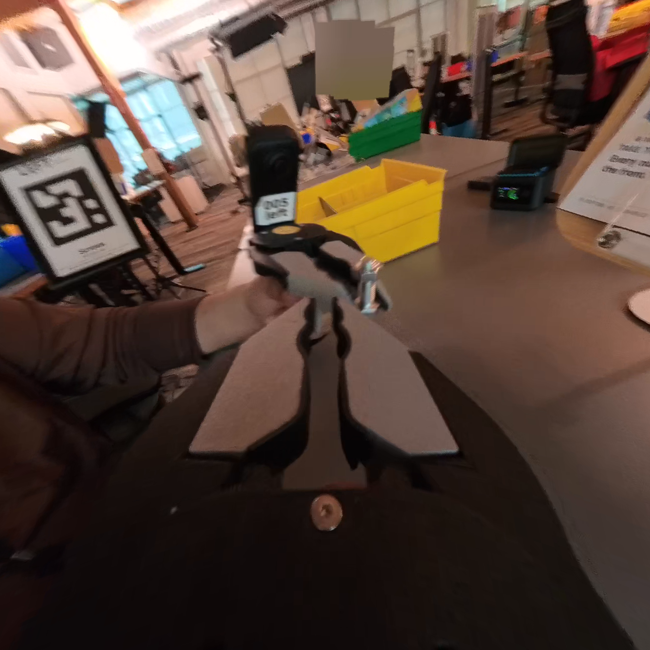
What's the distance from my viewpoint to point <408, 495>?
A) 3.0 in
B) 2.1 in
B
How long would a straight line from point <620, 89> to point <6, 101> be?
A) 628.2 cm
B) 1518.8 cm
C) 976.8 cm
A
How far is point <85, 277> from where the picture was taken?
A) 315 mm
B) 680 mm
B
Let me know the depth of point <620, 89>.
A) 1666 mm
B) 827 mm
A
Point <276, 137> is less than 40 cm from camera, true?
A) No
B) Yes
B
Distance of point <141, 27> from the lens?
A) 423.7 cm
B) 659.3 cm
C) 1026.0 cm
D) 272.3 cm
A
